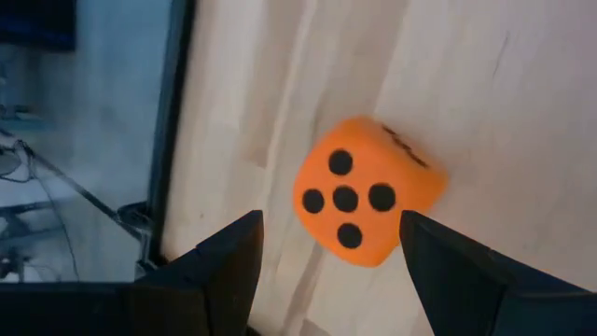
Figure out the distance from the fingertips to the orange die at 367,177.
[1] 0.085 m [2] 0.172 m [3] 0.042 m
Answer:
[1] 0.085 m
